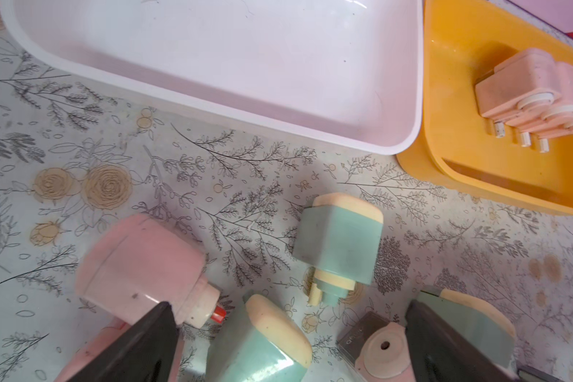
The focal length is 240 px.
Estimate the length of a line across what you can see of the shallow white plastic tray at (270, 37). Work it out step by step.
Real size ≈ 34.5 cm
Edge pixels: (28, 50), (422, 50)
Apparent size = 422 − 28 = 394 px
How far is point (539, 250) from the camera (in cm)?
36.4
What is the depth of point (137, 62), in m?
0.248
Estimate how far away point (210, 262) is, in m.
0.234
